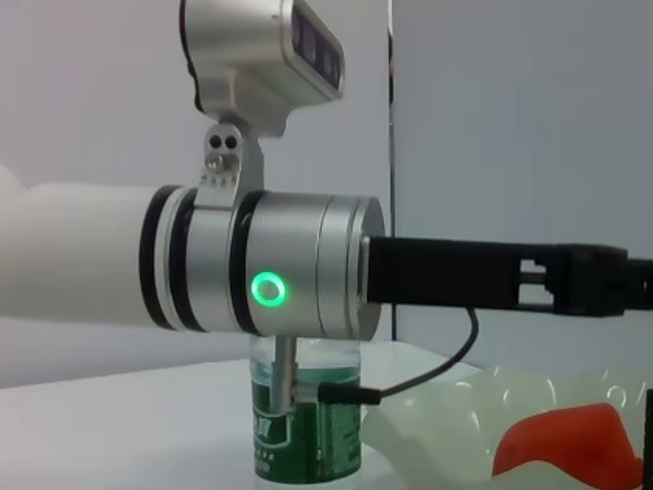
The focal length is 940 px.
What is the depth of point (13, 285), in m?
0.367
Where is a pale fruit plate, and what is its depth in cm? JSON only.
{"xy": [468, 462], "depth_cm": 59.7}
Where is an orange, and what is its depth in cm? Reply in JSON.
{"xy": [577, 439], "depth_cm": 50.1}
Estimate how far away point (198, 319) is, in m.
0.373
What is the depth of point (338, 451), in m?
0.508
